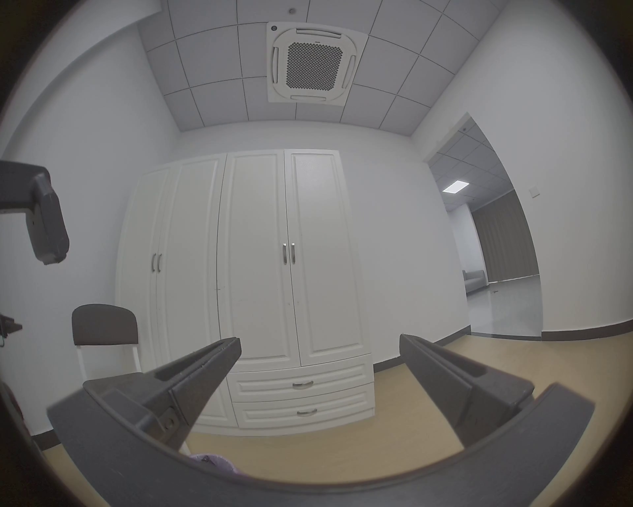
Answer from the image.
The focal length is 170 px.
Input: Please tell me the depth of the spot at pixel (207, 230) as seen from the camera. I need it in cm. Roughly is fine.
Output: 86 centimeters
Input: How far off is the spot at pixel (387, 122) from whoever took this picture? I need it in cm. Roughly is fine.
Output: 196 centimeters
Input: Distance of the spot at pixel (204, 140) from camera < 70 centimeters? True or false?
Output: false
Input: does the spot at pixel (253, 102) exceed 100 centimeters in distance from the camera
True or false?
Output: true
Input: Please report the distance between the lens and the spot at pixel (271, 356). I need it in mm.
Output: 772 millimeters
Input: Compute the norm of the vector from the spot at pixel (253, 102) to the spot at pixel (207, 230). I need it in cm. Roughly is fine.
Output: 177 centimeters
